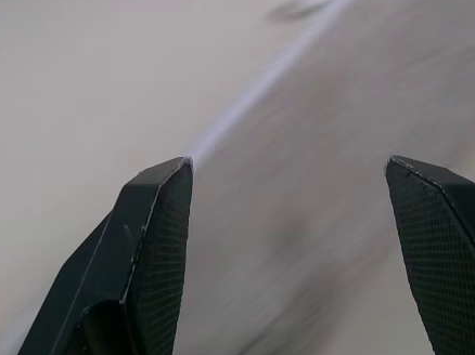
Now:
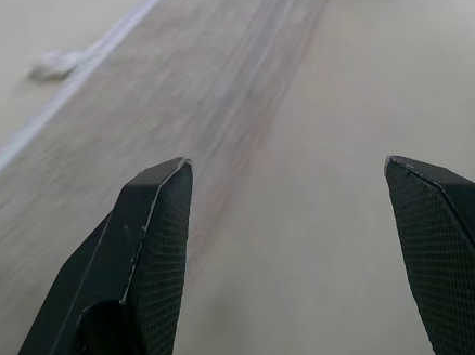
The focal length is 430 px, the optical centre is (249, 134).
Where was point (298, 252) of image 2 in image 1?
out of view
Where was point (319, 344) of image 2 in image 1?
out of view
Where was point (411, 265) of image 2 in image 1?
on the gripper
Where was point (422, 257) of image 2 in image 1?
on the gripper
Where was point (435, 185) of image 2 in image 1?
on the gripper
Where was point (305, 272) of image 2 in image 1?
out of view
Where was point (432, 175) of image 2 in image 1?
on the gripper
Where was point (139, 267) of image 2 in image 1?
on the gripper
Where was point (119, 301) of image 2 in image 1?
on the gripper
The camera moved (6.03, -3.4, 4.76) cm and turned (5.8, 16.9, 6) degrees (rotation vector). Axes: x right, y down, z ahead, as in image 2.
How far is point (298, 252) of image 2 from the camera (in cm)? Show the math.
Match in image 1: out of view, so can't triangulate
Depth by eye ≈ 14.5 cm
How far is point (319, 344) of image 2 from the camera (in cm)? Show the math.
Match in image 1: out of view, so can't triangulate
Depth by eye ≈ 12.0 cm
